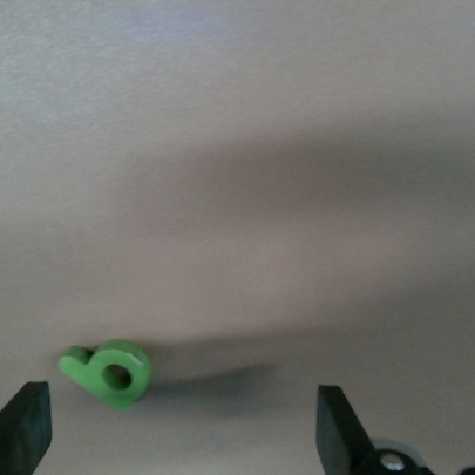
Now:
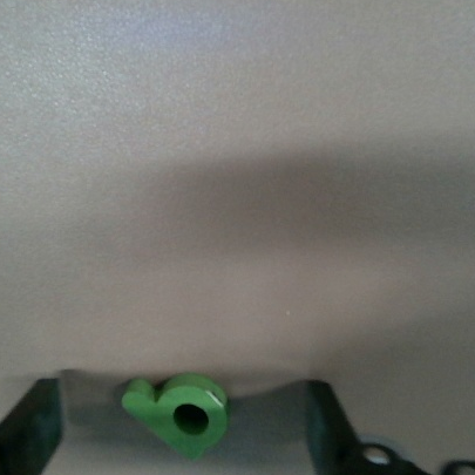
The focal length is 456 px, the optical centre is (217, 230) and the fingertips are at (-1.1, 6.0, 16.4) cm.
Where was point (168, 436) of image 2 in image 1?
[98, 391]
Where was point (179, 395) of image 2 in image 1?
[105, 357]
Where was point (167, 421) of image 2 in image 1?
[96, 379]
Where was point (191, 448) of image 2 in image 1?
[119, 401]
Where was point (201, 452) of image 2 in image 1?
[129, 404]
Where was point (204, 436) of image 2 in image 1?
[128, 391]
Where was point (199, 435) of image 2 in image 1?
[124, 390]
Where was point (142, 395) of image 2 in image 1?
[75, 359]
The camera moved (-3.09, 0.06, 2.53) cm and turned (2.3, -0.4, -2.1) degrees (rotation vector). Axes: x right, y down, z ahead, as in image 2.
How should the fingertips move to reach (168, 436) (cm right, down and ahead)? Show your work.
In image 1: (98, 391)
Lens distortion: small
With the camera's turn undone = (98, 391) rotated by (-2.3, 0.4, 2.1) degrees = (93, 407)
Disparity in x = 93 - 168 = -75 px
Pixels from centre = 93 - 217 = -124 px
Depth = (focal length * move right - pixels from centre * move ahead) / disparity = (456 * (-3.09) - (-124) * 2.53) / (-75) = (-1409.04 - (-313.72)) / (-75) = -1095.32 / (-75) = 14.6 cm
Right of the camera = (x - centre x) * depth / focal length = (168 - 217) * 14.6 / 456 = -1.6 cm
Down from the camera = (y - centre y) * depth / focal length = (436 - 230) * 14.6 / 456 = 6.6 cm
Offset = (right, down, depth) - fingertips = (-1.6, 6.6, 14.6) - (-1.1, 6.0, 16.4) = (-0.5, 0.6, -1.8) cm
If I closed now, would that point be between the fingertips? yes
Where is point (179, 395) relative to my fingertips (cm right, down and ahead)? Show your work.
In image 1: (105, 357)
Lens distortion: small
With the camera's turn undone = (105, 357) rotated by (-2.3, 0.4, 2.1) degrees = (102, 373)
Disparity in x = 102 - 179 = -77 px
Pixels from centre = 102 - 217 = -115 px
Depth = (focal length * move right - pixels from centre * move ahead) / disparity = (456 * (-3.09) - (-115) * 2.53) / (-77) = (-1409.04 - (-290.95)) / (-77) = -1118.09 / (-77) = 14.5 cm
Right of the camera = (x - centre x) * depth / focal length = (179 - 217) * 14.5 / 456 = -1.2 cm
Down from the camera = (y - centre y) * depth / focal length = (395 - 230) * 14.5 / 456 = 5.2 cm
Offset = (right, down, depth) - fingertips = (-1.2, 5.2, 14.5) - (-1.1, 6.0, 16.4) = (-0.1, -0.8, -1.9) cm
If I closed now, would that point be between the fingertips? yes
